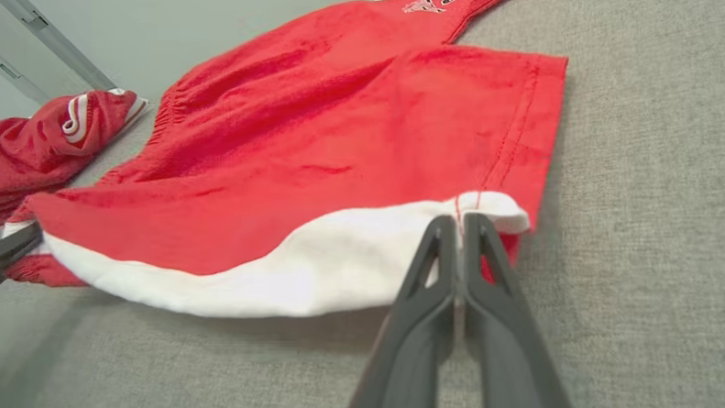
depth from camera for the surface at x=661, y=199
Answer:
12.7 cm
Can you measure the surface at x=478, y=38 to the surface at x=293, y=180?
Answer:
12.7 cm
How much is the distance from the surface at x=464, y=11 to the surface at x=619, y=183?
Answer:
15.5 cm
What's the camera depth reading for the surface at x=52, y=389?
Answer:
24.9 cm
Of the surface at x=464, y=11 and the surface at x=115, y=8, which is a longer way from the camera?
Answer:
The surface at x=115, y=8
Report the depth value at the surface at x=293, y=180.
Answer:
21.4 cm
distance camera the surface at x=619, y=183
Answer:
13.7 cm
